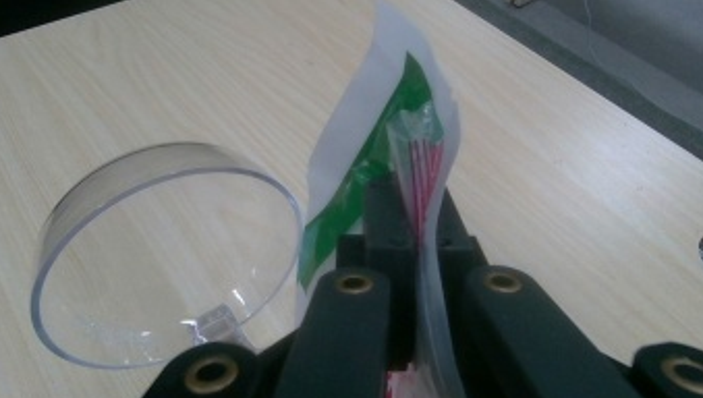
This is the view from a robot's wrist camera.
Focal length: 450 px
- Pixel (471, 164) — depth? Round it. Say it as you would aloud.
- fourteen inches
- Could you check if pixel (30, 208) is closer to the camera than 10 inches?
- nope
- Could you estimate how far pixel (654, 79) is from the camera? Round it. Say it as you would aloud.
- fifty-seven inches
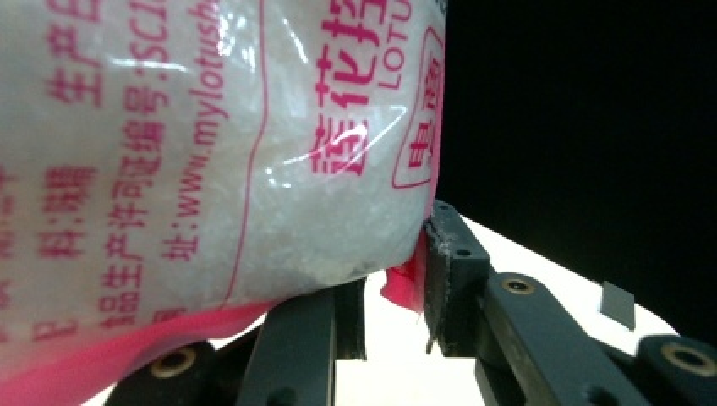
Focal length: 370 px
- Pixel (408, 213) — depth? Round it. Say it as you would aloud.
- three inches
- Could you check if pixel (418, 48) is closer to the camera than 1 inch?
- nope
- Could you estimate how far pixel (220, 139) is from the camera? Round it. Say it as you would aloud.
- two inches
